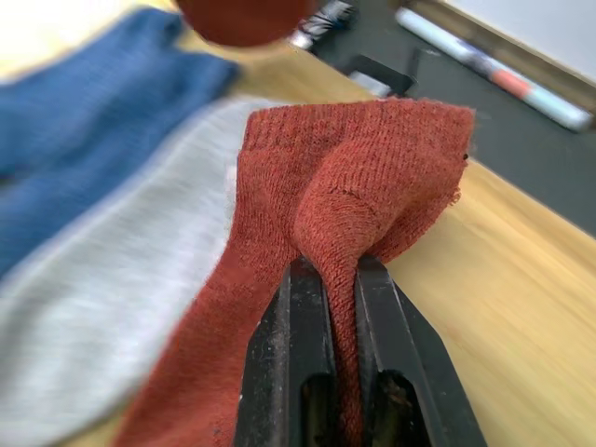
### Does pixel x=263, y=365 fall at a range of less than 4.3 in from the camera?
yes

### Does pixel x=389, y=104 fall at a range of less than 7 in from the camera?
yes

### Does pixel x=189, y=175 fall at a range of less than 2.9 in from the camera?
no

